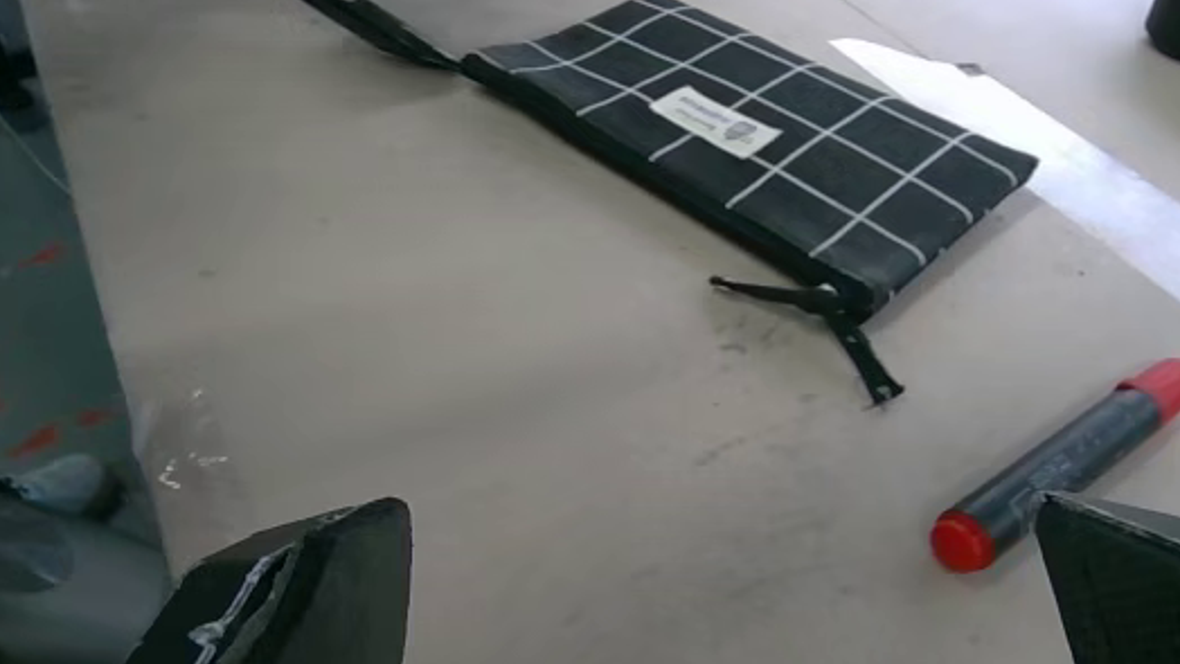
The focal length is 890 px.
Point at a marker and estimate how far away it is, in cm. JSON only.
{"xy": [1059, 467], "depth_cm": 23.6}
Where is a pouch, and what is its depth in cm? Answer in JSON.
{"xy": [753, 127], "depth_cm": 34.4}
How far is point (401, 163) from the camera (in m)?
0.34
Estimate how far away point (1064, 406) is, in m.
0.26
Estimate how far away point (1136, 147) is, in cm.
36.0
